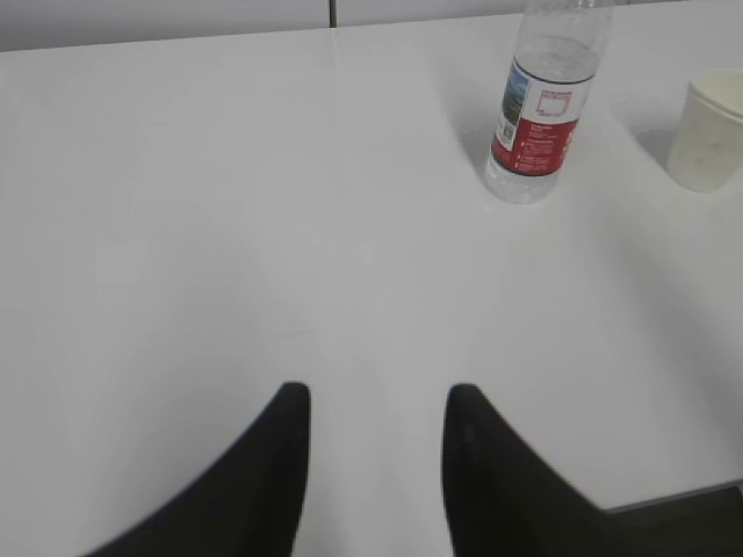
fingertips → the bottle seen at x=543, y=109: 14 in
